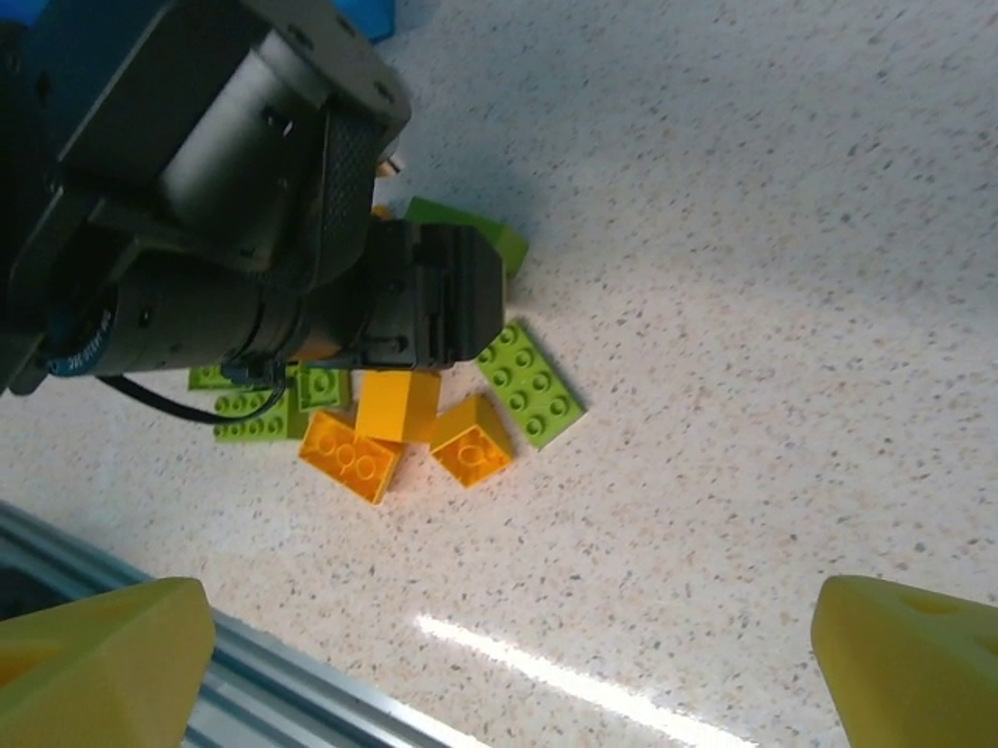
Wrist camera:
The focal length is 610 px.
1. If a crop mistakenly cut the small green brick at 323,388 out of the photo, which half was removed, left or right?
left
2. If the green lego at 541,405 is tapped gently on its right side as the camera sees it, so it shifts a bit, are the small green brick at 323,388 and the green lego at 541,405 further apart or closer together afterwards?
closer together
